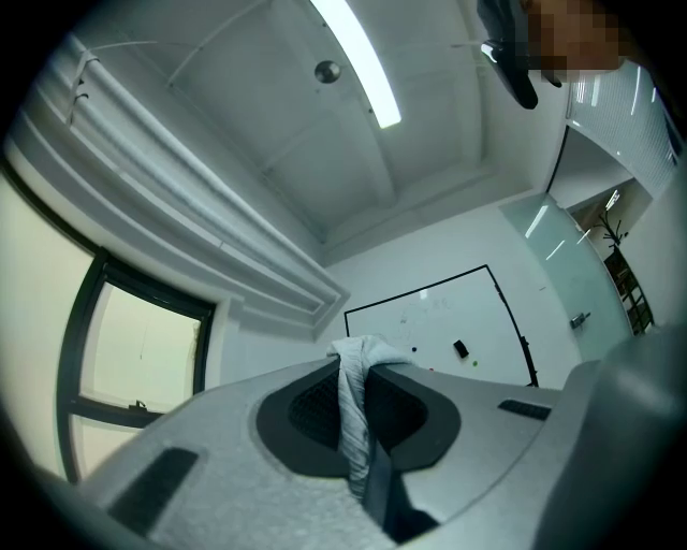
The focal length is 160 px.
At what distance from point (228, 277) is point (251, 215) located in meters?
0.59

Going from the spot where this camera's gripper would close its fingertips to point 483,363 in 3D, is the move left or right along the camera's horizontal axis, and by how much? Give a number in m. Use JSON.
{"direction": "right", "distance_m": 0.844}

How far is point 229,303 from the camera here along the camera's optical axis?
3.274 feet

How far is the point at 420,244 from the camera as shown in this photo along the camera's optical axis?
1.66 meters

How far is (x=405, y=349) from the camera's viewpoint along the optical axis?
1.04 m

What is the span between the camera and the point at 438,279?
139.4 centimetres

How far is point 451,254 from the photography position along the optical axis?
143.8 cm

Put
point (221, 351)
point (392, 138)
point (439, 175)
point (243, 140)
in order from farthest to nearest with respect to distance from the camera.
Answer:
1. point (439, 175)
2. point (392, 138)
3. point (243, 140)
4. point (221, 351)

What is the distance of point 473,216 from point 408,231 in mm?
777

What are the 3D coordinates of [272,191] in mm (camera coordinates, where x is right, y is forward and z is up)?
(-922, 1723, 1001)

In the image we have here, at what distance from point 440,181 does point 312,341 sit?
2.73 meters

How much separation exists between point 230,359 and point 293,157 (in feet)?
6.74

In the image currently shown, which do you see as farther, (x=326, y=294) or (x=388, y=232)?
(x=388, y=232)

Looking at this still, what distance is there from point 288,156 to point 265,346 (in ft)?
6.53

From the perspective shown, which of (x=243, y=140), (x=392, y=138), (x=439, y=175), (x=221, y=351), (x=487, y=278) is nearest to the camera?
(x=221, y=351)

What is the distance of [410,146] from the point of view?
1710mm

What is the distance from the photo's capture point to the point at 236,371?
86.6cm

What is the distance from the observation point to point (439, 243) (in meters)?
1.55

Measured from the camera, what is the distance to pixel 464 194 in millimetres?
1706

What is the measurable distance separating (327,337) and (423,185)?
95.55 inches

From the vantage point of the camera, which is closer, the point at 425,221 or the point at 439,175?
the point at 425,221

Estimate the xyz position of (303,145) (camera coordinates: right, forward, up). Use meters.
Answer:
(-0.510, 1.499, 1.449)

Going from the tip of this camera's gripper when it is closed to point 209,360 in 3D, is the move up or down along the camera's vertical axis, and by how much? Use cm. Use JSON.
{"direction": "down", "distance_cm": 53.8}

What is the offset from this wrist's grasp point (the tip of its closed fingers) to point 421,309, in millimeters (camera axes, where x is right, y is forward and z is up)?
(520, 1000, -203)

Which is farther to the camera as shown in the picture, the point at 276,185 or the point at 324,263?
the point at 324,263

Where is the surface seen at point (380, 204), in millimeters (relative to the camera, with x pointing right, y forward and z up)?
(458, 2210, 1013)

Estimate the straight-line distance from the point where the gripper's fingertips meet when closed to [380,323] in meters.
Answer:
1.16
